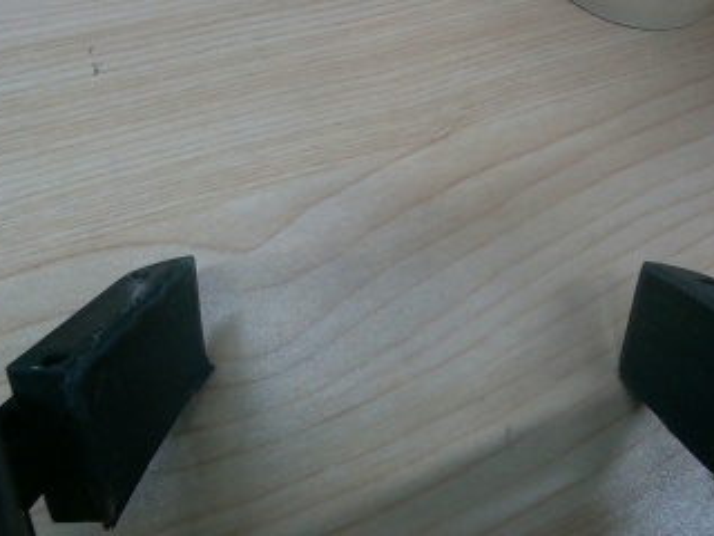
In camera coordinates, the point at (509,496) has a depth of 3 in.
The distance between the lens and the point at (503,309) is 4 in.
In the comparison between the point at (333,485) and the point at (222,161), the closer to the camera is the point at (333,485).
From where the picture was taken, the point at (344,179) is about 5 in away.
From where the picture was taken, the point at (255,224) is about 4 in away.
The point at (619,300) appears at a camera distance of 4 in.
